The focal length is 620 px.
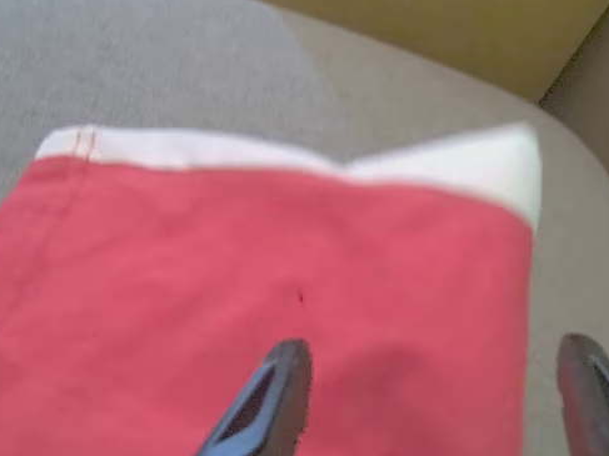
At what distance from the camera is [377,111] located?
1.149 ft

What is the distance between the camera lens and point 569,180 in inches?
14.99

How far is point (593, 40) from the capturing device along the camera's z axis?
19.11 inches

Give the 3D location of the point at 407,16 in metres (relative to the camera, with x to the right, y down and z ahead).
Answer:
(0.078, -0.157, 0.475)

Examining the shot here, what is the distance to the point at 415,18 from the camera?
1.554ft

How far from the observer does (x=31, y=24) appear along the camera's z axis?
0.311 m

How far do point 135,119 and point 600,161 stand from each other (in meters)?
0.310

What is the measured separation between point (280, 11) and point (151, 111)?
0.126 meters

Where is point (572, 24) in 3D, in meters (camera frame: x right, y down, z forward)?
(0.206, -0.159, 0.468)

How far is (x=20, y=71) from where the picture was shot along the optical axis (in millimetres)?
289

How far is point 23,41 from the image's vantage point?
0.302 metres

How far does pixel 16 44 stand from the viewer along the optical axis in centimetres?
30.0

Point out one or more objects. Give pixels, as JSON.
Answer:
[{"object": "white band", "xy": [423, 164]}]

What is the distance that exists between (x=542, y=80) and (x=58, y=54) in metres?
0.372
